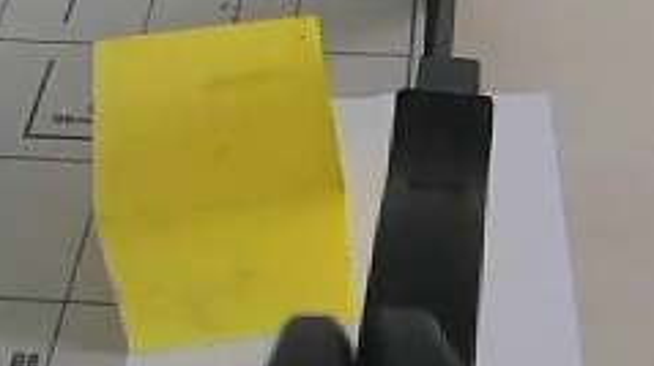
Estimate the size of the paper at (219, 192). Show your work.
True size ≈ 8.3 cm
Edge pixels: (198, 28), (238, 339)
Apparent size = √((238 - 198)² + (339 - 28)²) = 314 px
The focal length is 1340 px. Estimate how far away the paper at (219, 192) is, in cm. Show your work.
Depth = focal length × true size / apparent size = 1340 × 8.3 / 314 = 35.4 cm
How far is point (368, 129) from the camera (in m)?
0.414
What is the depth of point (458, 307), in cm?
20.3
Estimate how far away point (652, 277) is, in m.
0.416
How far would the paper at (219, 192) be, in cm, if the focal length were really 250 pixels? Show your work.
Depth = focal length × true size / apparent size = 250 × 8.3 / 314 = 6.6 cm
